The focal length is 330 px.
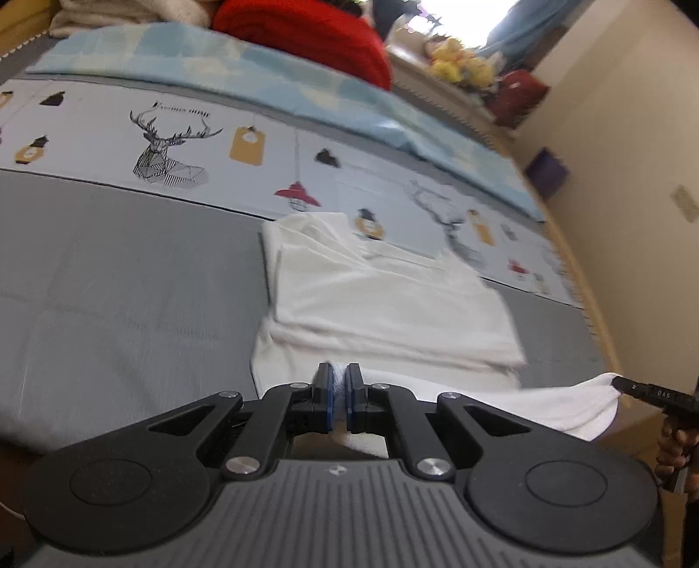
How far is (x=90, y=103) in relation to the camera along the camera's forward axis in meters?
0.40

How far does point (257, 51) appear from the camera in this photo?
2.161ft

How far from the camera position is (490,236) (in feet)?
2.65

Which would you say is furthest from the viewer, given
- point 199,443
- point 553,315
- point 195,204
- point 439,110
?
point 439,110

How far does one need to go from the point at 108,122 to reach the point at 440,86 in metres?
1.41

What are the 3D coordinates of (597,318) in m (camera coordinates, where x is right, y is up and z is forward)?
(0.908, -0.089, 0.884)

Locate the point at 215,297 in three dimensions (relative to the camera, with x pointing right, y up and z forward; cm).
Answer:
(-14.3, -0.5, 35.6)

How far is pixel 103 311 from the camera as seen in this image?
0.913 ft

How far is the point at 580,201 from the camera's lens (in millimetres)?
1282

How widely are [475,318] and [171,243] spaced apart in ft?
1.67

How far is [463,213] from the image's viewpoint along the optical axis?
79.5cm

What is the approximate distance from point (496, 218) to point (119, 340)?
0.98 m

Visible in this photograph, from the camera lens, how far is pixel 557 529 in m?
0.04

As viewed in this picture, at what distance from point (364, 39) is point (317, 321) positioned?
79.5 centimetres

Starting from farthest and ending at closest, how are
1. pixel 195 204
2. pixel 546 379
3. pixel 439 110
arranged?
pixel 439 110 → pixel 546 379 → pixel 195 204

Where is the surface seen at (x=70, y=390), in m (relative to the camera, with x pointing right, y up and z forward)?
(-0.258, -0.093, 0.221)

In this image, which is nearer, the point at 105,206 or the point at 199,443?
the point at 199,443

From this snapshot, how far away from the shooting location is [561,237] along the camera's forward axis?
1.09 meters

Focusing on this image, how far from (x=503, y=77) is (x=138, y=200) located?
6.255ft

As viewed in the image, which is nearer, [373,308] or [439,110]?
[373,308]

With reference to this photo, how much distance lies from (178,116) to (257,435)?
62.1cm

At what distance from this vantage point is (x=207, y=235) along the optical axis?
394 mm
